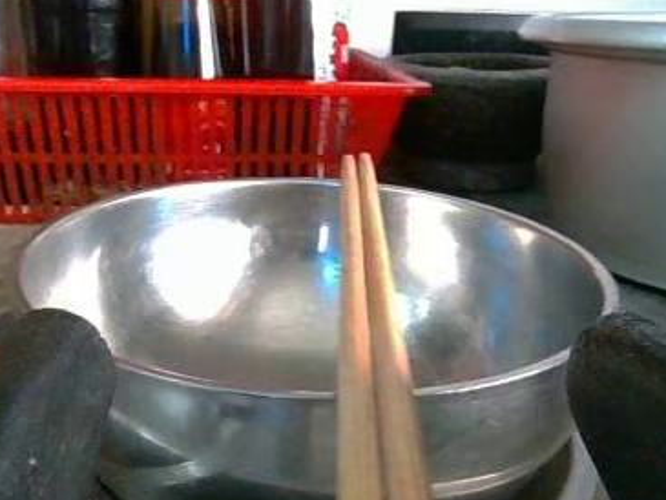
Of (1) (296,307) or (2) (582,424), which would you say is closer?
(2) (582,424)

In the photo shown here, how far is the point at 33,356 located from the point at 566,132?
0.34 m

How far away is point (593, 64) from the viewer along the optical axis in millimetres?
346

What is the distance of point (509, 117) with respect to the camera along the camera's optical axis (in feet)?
1.63

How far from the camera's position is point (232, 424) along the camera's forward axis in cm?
12.8

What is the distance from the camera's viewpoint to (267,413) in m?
0.13

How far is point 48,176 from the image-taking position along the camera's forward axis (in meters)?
0.40

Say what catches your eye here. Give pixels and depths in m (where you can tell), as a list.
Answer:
- bowl [312, 322]: 0.236 m
- chopsticks [378, 451]

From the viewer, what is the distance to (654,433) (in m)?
0.08

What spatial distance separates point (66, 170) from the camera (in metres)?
0.40

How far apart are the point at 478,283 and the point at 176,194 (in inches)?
3.81

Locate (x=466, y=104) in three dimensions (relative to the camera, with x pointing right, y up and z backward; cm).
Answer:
(8.5, 9.3, -49.3)

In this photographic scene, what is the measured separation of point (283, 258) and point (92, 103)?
184 millimetres

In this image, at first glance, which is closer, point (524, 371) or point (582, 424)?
point (582, 424)

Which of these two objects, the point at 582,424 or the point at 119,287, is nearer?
the point at 582,424

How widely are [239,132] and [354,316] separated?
27.8 cm

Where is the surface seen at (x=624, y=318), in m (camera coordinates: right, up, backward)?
(0.037, -0.009, -0.098)

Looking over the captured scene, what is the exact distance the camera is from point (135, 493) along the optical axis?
0.15 m
